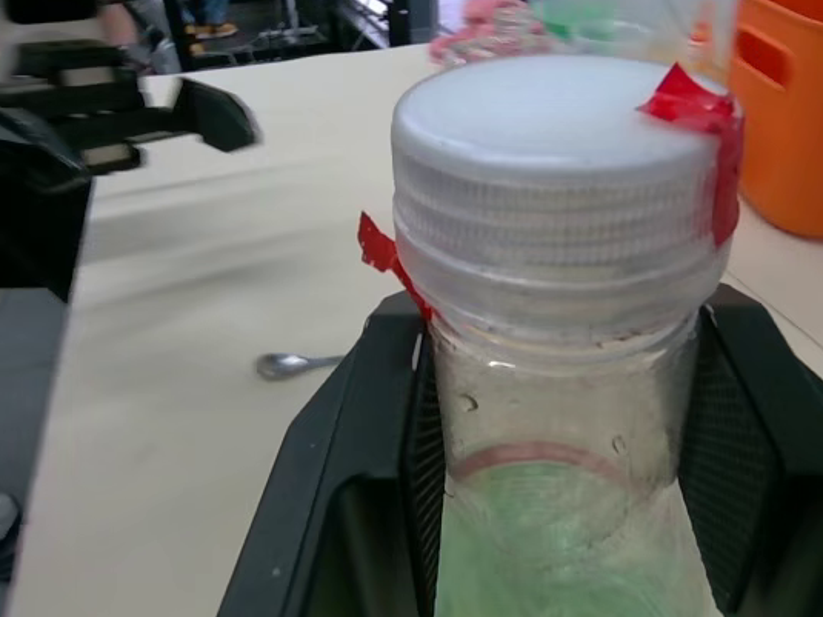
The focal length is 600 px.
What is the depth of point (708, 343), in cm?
7.1
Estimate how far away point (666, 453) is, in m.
0.08
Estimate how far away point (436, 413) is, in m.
0.08
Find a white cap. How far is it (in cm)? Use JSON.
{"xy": [554, 206], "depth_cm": 5.7}
